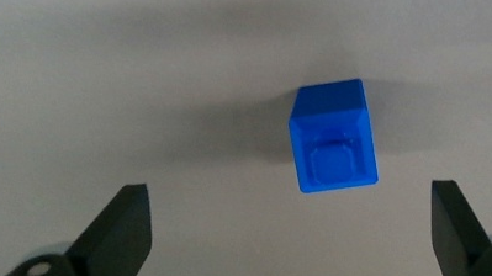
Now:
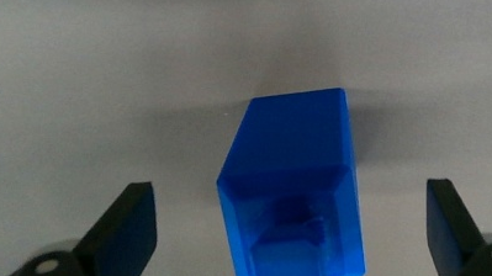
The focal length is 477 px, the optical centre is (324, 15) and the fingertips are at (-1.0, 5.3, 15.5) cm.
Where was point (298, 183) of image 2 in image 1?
[338, 119]
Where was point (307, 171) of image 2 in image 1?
[343, 114]
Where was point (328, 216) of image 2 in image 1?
[355, 139]
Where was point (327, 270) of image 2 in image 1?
[355, 174]
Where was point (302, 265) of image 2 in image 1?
[342, 164]
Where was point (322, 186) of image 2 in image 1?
[351, 121]
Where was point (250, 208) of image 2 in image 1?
[309, 134]
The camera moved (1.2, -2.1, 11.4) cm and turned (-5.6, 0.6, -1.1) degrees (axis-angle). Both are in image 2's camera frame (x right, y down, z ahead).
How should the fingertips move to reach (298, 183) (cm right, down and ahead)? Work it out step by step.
Same point in image 1: (338, 119)
Lens distortion: small
Without the rotation = (338, 119) rotated by (5.6, -0.6, 1.1) degrees = (331, 71)
Shift in y = 71 - 183 = -112 px
Pixels from centre = 71 - 15 = 56 px
Depth = (focal length * move down - pixels from centre * move ahead) / shift = (477 * (-2.1) - 56 * 11.4) / (-112) = (-1001.7 - 638.4) / (-112) = -1640.1 / (-112) = 14.6 cm
Right of the camera = (x - centre x) * depth / focal length = (298 - 324) * 14.6 / 477 = -0.8 cm
Down from the camera = (y - centre y) * depth / focal length = (183 - 15) * 14.6 / 477 = 5.1 cm
Offset = (right, down, depth) - fingertips = (-0.8, 5.1, 14.6) - (-1.0, 5.3, 15.5) = (0.2, -0.2, -0.9) cm
Is that point where the fingertips would close? yes
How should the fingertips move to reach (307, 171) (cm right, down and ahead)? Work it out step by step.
Same point in image 1: (343, 114)
Lens distortion: small
Without the rotation = (343, 114) rotated by (5.6, -0.6, 1.1) degrees = (336, 66)
Shift in y = 66 - 171 = -105 px
Pixels from centre = 66 - 15 = 51 px
Depth = (focal length * move down - pixels from centre * move ahead) / shift = (477 * (-2.1) - 51 * 11.4) / (-105) = (-1001.7 - 581.4) / (-105) = -1583.1 / (-105) = 15.1 cm
Right of the camera = (x - centre x) * depth / focal length = (307 - 324) * 15.1 / 477 = -0.5 cm
Down from the camera = (y - centre y) * depth / focal length = (171 - 15) * 15.1 / 477 = 4.9 cm
Offset = (right, down, depth) - fingertips = (-0.5, 4.9, 15.1) - (-1.0, 5.3, 15.5) = (0.5, -0.4, -0.4) cm
Is that point where the fingertips would close? yes
